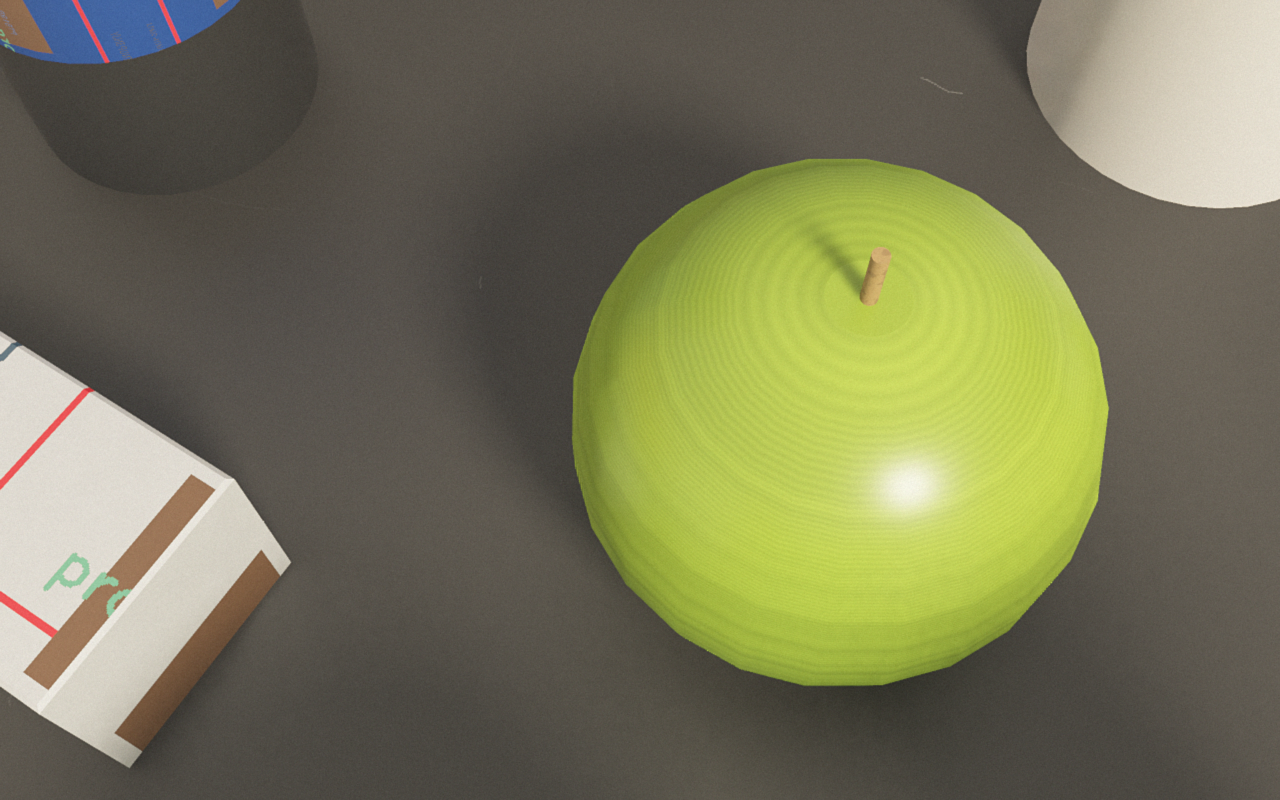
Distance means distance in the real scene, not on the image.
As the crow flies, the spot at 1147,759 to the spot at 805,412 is 4.0 inches.
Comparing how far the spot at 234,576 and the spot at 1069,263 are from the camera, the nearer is the spot at 234,576.
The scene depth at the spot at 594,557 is 9.4 inches.
